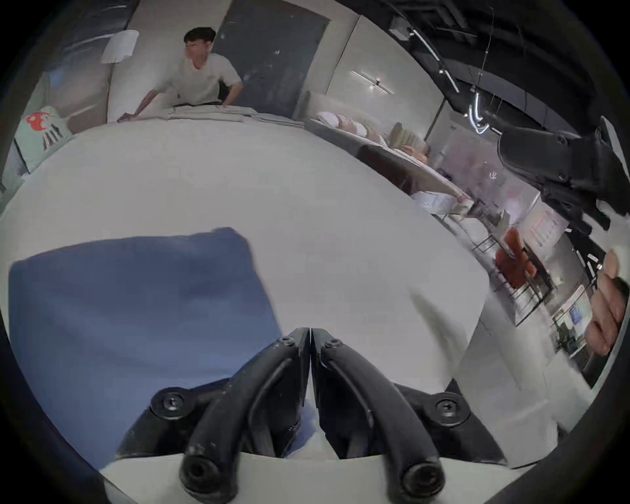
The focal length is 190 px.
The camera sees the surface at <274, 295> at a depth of 15 cm.
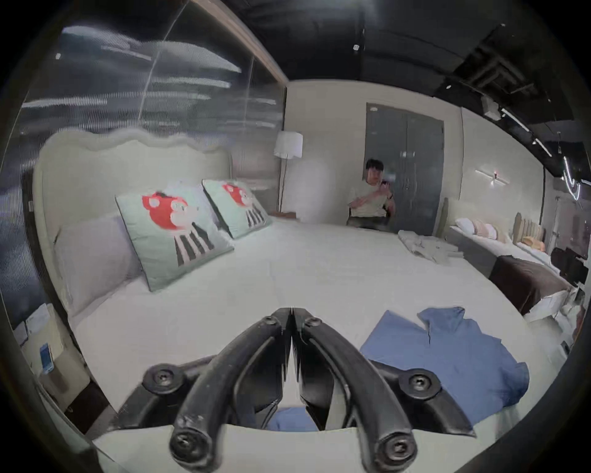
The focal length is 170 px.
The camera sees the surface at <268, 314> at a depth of 42 cm.
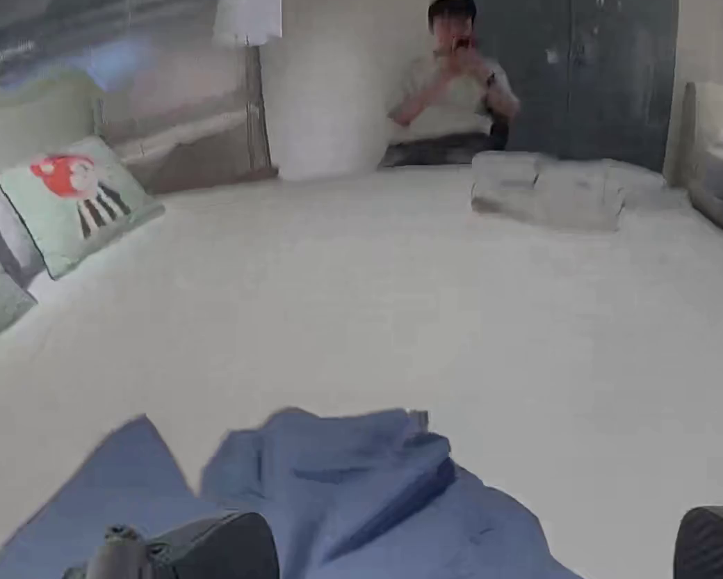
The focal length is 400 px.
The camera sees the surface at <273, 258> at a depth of 62 cm.
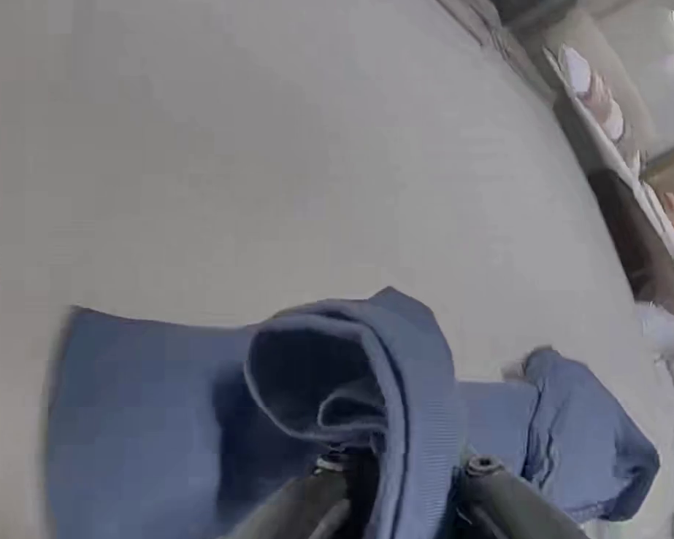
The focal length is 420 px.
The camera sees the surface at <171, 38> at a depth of 23 cm.
